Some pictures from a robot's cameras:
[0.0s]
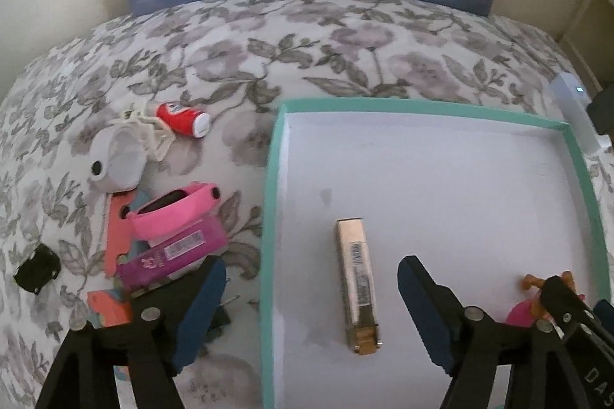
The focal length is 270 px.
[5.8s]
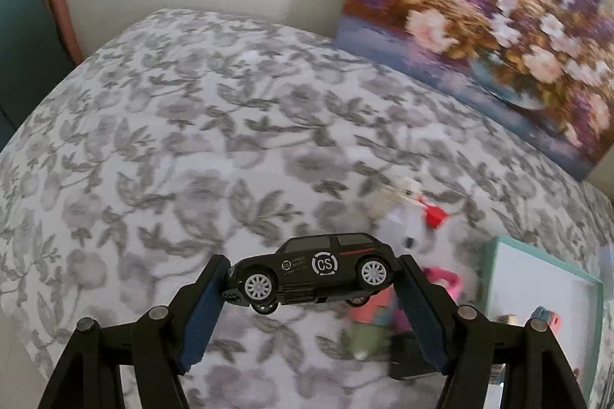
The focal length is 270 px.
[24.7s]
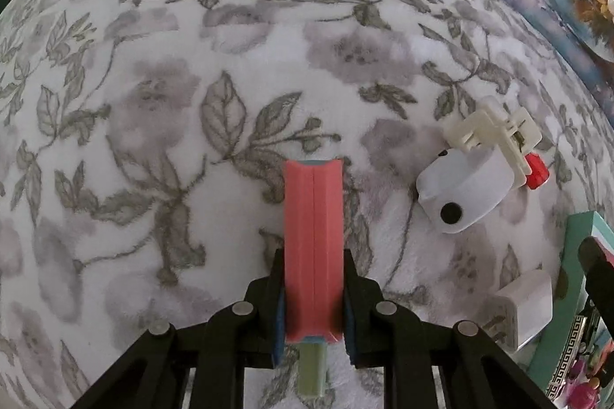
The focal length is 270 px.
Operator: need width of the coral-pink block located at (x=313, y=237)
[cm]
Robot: 2.1cm
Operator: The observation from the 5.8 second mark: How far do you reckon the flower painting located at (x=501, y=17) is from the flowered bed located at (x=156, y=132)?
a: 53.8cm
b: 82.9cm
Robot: a
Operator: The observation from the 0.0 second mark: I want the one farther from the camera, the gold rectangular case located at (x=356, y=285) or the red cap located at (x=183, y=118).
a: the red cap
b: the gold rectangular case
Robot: a
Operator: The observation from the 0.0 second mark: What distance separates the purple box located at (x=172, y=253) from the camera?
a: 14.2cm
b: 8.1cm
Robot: a
